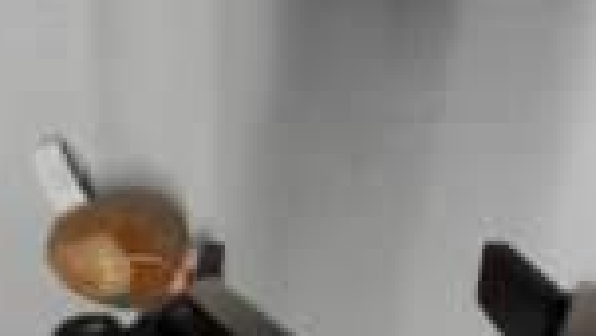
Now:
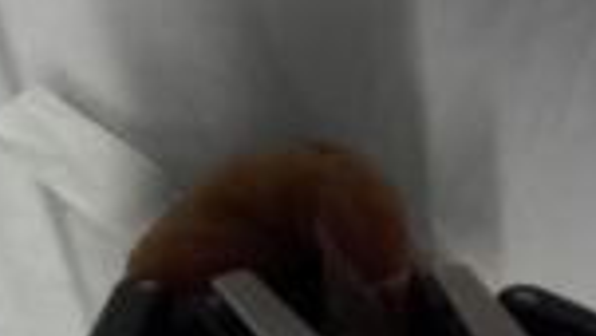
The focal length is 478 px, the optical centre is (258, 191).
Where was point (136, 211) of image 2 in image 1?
[87, 192]
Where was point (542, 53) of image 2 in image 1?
[265, 171]
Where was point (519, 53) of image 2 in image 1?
[256, 169]
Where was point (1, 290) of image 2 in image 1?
[20, 210]
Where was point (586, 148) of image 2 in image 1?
[279, 213]
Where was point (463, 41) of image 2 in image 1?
[235, 159]
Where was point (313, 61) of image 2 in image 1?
[173, 150]
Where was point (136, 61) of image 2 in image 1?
[101, 131]
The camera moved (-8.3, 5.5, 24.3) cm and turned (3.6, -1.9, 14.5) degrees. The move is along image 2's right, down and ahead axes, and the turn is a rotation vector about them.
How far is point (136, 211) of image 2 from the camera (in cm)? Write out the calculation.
Same point in image 1: (87, 192)
Lens distortion: small
Without the rotation = (87, 192) rotated by (-3.6, 1.9, -14.5) degrees = (113, 262)
Disparity in y = 262 - 211 = 51 px
Pixels from centre = 262 - 191 = 71 px
Depth = (focal length · move down - pixels from centre · move ahead) / disparity = (478 · 5.5 - 71 · 24.3) / 51 = (2629 - 1725.3) / 51 = 903.7 / 51 = 17.7 cm
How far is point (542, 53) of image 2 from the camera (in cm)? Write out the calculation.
Same point in image 1: (265, 171)
Lens distortion: small
Without the rotation = (265, 171) rotated by (-3.6, 1.9, -14.5) degrees = (279, 198)
Disparity in x = 279 - 542 = -263 px
Pixels from centre = 279 - 258 = 21 px
Depth = (focal length · move right - pixels from centre · move ahead) / disparity = (478 · (-8.3) - 21 · 24.3) / (-263) = (-3967.4 - 510.3) / (-263) = -4477.7 / (-263) = 17.0 cm
